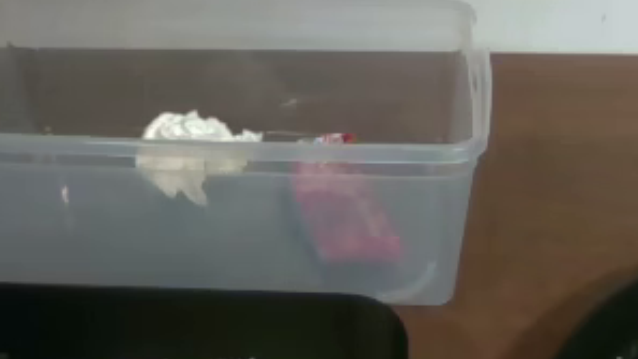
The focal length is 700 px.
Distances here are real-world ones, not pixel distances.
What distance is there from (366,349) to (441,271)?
0.053 meters

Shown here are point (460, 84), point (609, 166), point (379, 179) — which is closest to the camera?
point (379, 179)

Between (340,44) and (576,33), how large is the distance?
0.256 meters

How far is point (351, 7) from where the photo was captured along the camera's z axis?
436 mm

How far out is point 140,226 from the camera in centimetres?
33.2

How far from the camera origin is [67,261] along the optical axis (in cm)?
35.8

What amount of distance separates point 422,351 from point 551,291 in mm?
79

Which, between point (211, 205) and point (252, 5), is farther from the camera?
point (252, 5)

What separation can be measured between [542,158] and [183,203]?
255mm

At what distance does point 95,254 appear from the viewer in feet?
1.153

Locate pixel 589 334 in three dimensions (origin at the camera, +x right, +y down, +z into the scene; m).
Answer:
(0.119, 0.068, 0.301)

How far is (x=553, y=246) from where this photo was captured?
1.256ft

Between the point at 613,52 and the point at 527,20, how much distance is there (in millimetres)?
83

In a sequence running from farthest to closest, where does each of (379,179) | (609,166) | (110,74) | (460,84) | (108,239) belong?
(110,74), (609,166), (460,84), (108,239), (379,179)

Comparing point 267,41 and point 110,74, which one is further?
point 110,74

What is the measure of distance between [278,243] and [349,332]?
0.054 metres

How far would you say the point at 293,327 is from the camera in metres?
0.306

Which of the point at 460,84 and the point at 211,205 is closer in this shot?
the point at 211,205

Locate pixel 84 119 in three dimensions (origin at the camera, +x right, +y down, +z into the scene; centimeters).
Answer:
(-16.7, -4.4, 51.1)

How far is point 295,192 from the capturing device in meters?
0.302

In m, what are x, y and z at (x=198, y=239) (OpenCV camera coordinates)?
(-0.055, 0.028, 0.332)

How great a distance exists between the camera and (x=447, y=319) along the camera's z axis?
342 millimetres

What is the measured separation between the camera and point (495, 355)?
1.051 feet
